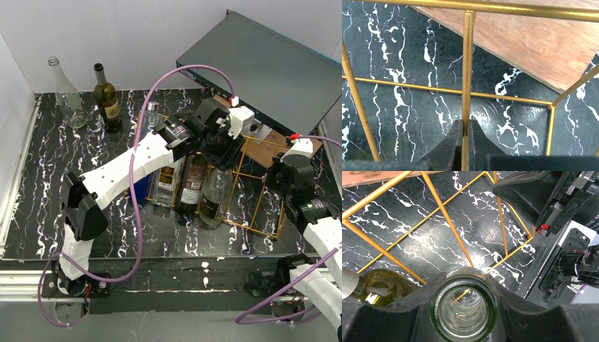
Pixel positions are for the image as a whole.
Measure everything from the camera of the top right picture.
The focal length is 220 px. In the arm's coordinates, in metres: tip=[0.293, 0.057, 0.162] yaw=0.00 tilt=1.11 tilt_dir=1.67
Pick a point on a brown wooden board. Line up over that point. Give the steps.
Brown wooden board: at (536, 39)
Where the gripper would land: (482, 134)
Gap right in the image ≈ 0.079 m
Gap up in the image ≈ 0.127 m
Image right, in the arm's axes = (cos(yaw), sin(yaw)) = (cos(0.00), sin(0.00)) = (1.000, 0.000)
Image up, in the arm's axes = (-sin(yaw), cos(yaw)) = (0.000, 1.000)
Move = gap right · image right + gap up · image up = 0.079 · (1.000, 0.000) + 0.127 · (0.000, 1.000) = (0.079, 0.127) m
Goal = tip + move = (0.293, 0.057) + (0.079, 0.127) = (0.372, 0.184) m
Length of the move = √(0.079² + 0.127²) = 0.150 m
Lined up before the move (within 0.02 m)? 0.150 ≥ 0.02, so no
